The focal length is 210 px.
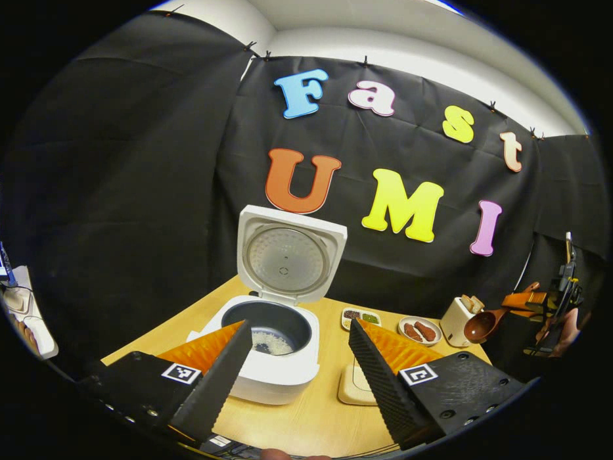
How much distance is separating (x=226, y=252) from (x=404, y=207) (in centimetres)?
80.8

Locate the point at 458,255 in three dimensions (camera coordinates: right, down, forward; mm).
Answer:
(687, 131, 758)

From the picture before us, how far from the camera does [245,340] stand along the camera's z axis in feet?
0.408

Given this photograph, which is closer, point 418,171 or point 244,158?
point 418,171

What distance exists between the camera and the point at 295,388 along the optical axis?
22.5 centimetres

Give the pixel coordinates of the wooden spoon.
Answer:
[483,326]

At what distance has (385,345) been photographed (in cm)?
9.9

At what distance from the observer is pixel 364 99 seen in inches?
28.99

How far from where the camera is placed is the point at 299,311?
45.8cm

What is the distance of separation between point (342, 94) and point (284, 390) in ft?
3.675

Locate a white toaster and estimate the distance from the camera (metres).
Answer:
(457, 315), 0.558 metres

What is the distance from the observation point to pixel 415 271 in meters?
0.801

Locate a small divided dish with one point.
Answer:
[363, 315]

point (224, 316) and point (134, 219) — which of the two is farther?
point (134, 219)

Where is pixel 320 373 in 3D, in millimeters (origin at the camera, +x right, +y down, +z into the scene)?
(33, 387, 388)

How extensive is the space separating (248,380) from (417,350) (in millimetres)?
248

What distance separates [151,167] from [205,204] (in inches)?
12.47

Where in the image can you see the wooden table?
(296, 420)

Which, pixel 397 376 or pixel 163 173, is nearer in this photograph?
pixel 397 376

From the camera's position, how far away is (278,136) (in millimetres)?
828

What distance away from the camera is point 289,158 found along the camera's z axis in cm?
83.1

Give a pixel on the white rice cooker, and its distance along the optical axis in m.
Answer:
(266, 361), 0.259 m
